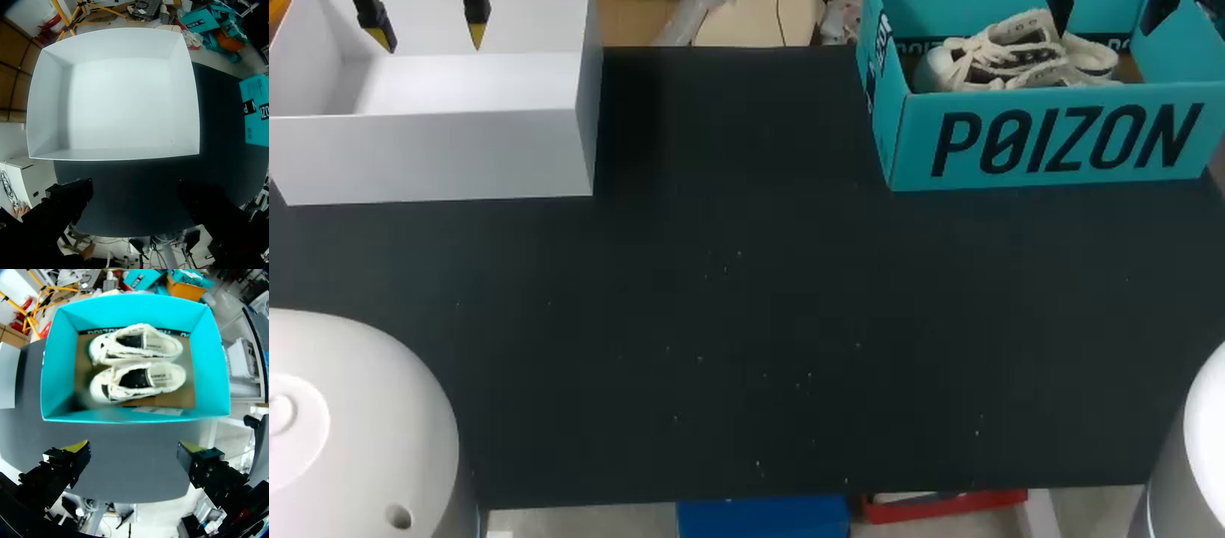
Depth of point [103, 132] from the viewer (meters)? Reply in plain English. The depth is 0.336 meters.
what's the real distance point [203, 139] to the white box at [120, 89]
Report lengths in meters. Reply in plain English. That's roughly 0.315 meters.
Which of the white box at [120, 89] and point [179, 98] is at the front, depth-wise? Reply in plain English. Point [179, 98], it seems.
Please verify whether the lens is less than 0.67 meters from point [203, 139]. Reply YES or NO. YES
